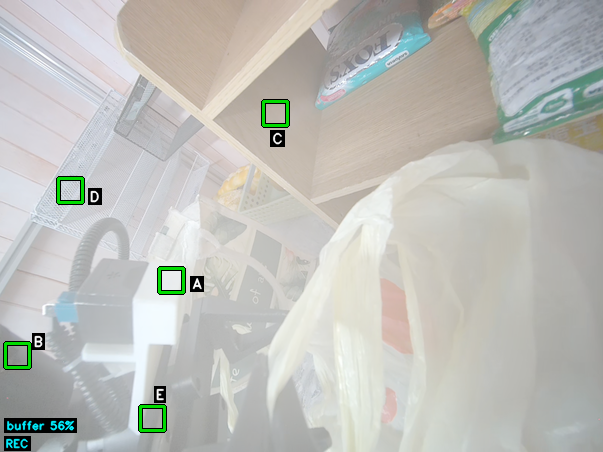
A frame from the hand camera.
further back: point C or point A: Point C.
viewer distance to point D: 51.4 centimetres.
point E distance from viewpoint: 13.4 centimetres.
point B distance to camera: 12.2 centimetres.
